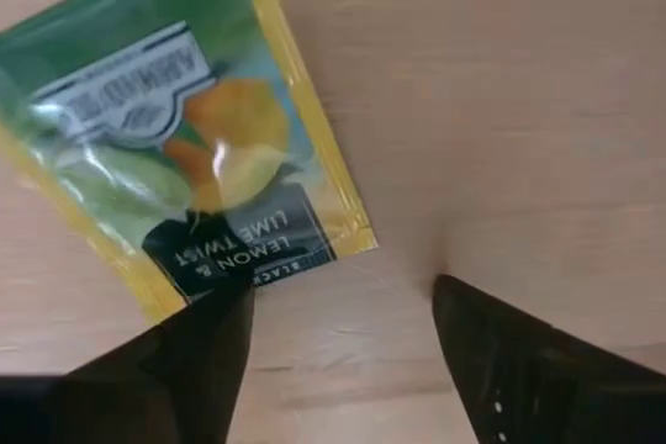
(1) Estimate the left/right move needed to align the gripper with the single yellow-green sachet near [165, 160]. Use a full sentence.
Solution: The arm's lateral step to align the jaws with the single yellow-green sachet near [165, 160] is 4.4 cm left.
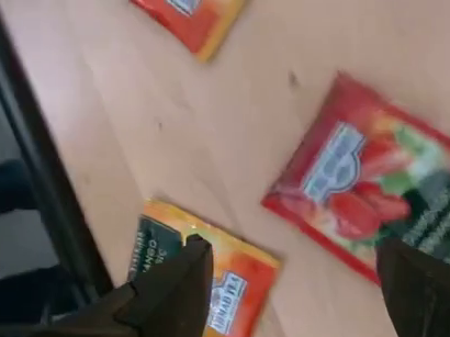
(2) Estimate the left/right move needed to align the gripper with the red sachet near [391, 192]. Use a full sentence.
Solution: The arm's lateral step to align the jaws with the red sachet near [391, 192] is 3.8 cm right.
